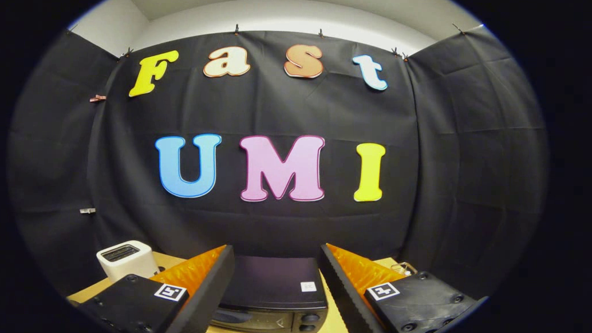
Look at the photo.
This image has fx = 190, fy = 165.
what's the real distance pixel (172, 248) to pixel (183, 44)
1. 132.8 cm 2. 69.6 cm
1
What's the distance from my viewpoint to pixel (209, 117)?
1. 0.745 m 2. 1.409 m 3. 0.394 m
1
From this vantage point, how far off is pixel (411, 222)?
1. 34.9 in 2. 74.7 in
1
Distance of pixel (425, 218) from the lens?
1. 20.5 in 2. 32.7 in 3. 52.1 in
2
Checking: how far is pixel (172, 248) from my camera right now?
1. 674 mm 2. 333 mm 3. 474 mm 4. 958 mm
1
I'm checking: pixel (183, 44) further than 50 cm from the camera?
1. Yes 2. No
1
